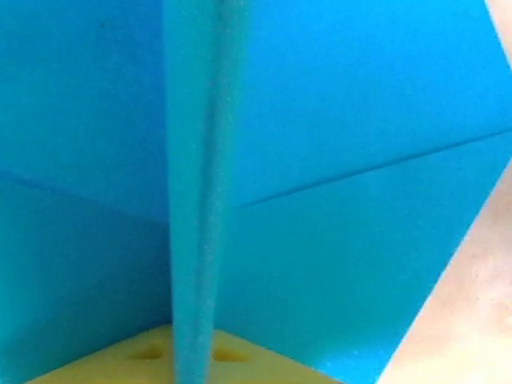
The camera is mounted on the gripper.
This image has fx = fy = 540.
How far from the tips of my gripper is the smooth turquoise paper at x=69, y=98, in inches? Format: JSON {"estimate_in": 2.0}
